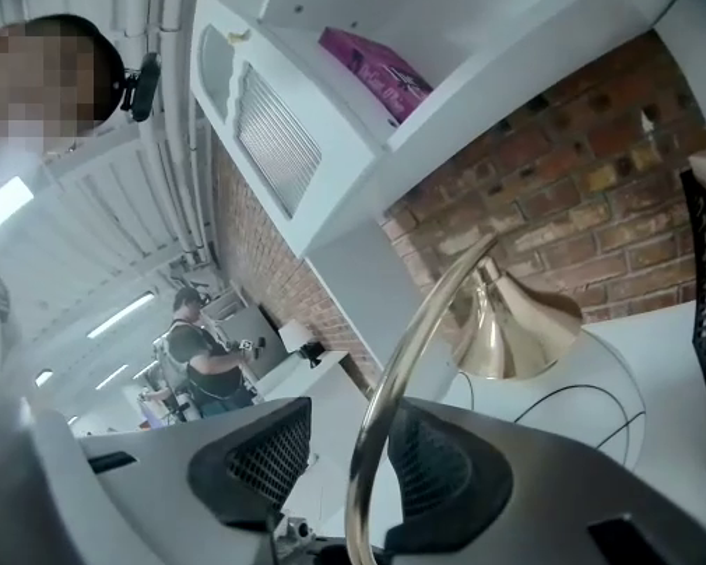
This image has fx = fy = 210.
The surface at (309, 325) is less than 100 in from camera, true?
Yes
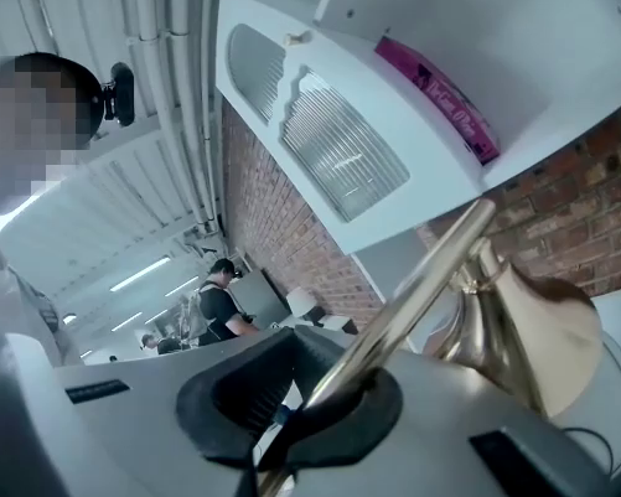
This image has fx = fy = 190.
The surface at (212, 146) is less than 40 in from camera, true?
No
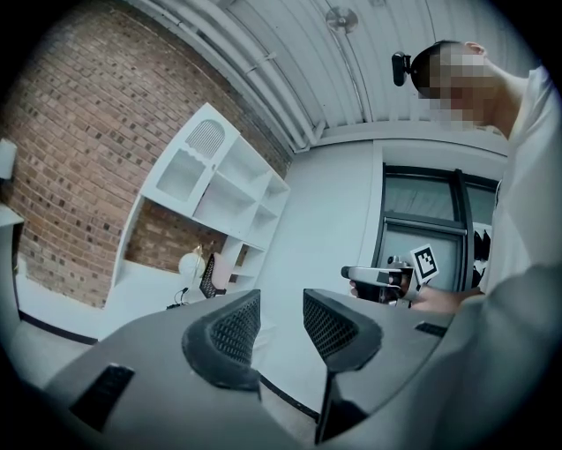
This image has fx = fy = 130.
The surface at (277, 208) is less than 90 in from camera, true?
Yes
